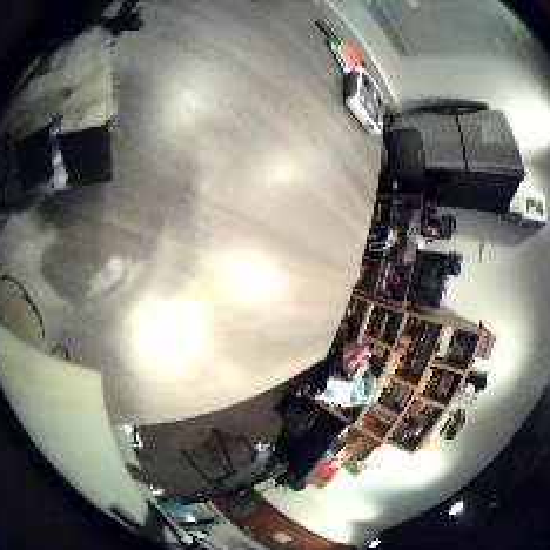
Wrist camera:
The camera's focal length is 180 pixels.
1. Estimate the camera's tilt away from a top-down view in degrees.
42 degrees
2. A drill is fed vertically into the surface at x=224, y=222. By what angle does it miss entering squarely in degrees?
0 degrees
